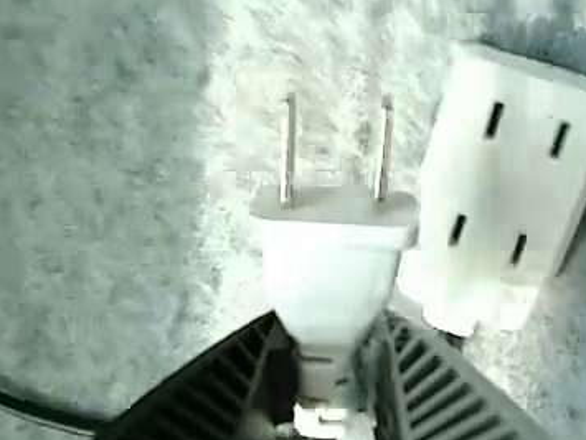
**Question:** Estimate the distance from the camera to the white outlet block near <507, 208>.
(1) 13.3 centimeters
(2) 35.3 centimeters
(3) 8.2 centimeters
(4) 21.7 centimeters
**Answer:** (1)

**Question:** please estimate depth for the spot at <78, 183>
(1) 27.7 centimeters
(2) 17.0 centimeters
(3) 10.5 centimeters
(4) 45.0 centimeters
**Answer:** (2)

**Question:** Is the grey carpeted worktop near <12, 78> further away from the camera than the white plug near <330, 239>?
(1) No
(2) Yes
**Answer:** (2)

